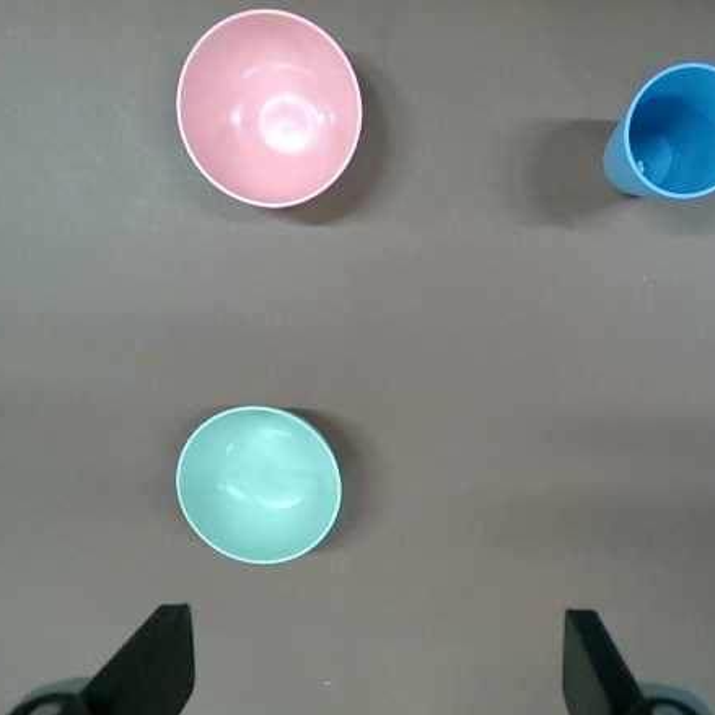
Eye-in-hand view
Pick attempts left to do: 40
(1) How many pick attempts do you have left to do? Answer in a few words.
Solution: 40 pick attempts
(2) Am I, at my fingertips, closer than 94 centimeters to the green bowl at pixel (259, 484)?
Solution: yep
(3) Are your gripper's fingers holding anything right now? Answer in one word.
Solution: No
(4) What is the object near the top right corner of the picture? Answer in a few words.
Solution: A blue cup
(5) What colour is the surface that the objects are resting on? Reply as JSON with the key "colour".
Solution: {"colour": "grey"}
